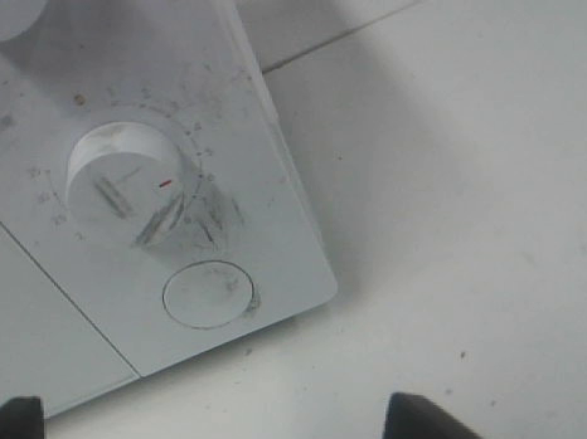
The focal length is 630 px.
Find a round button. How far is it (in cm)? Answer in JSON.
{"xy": [207, 294], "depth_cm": 24.1}
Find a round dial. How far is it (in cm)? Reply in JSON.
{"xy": [129, 172], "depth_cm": 18.3}
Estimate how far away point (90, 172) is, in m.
0.182
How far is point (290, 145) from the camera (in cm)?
37.4
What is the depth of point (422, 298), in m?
0.258
